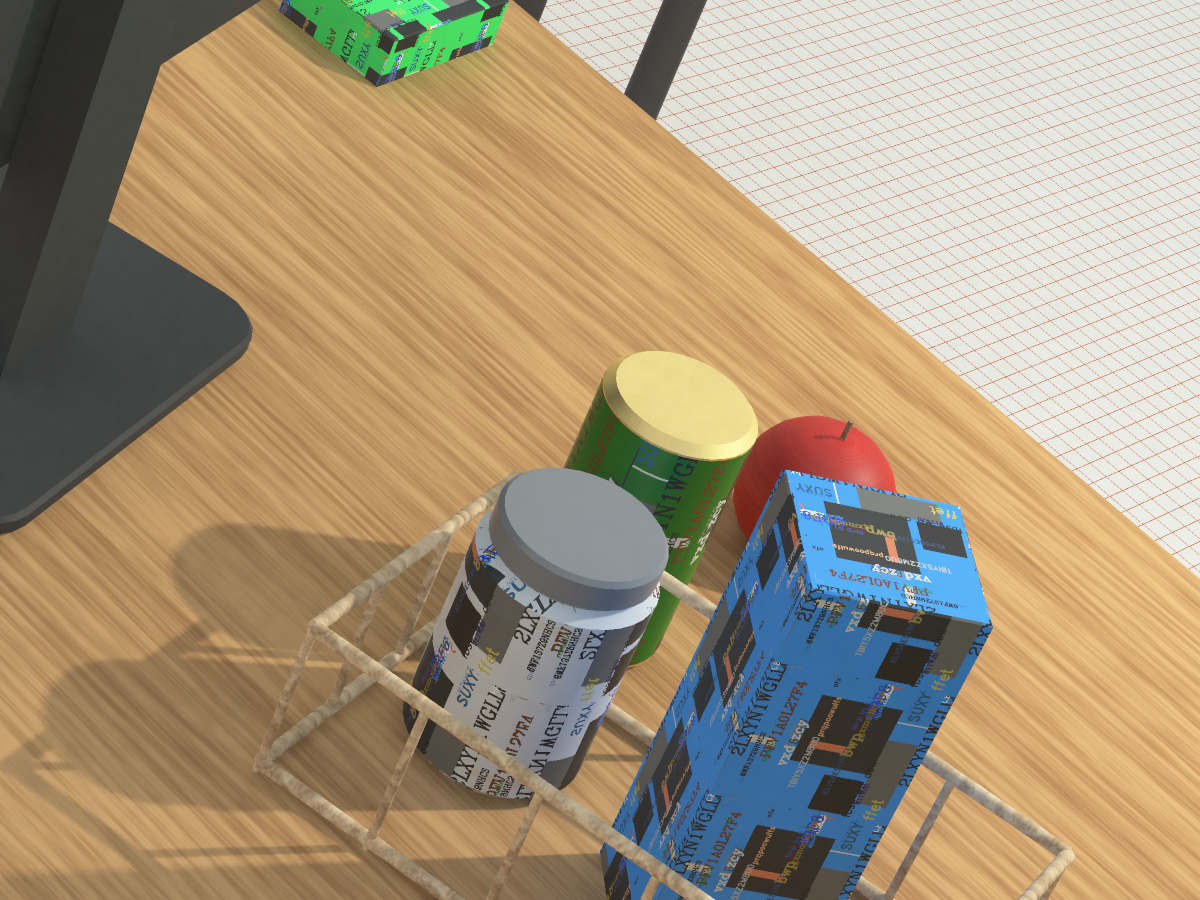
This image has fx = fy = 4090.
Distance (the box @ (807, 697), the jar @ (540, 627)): 0.13 meters.
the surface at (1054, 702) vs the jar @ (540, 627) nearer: The jar @ (540, 627).
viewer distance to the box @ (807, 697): 1.46 meters.
